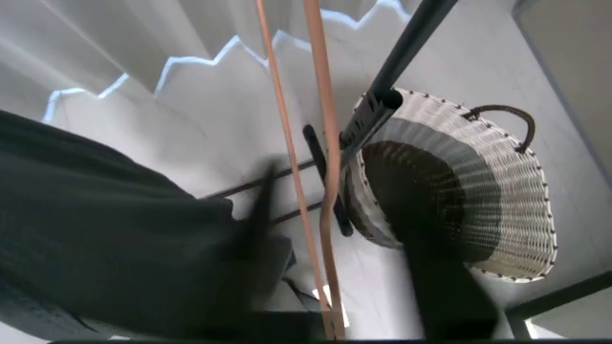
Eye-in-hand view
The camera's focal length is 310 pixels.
the spot at 607,288 range from camera - 40 inches
nearer of the spot at 391,134 and the spot at 361,89 - The spot at 391,134
the spot at 358,291 depth from viewpoint - 41 inches
d(the spot at 358,291, the spot at 391,134) - 21 inches
the spot at 547,165 z-depth - 45 inches
camera-to-spot at 584,287 distance - 40 inches
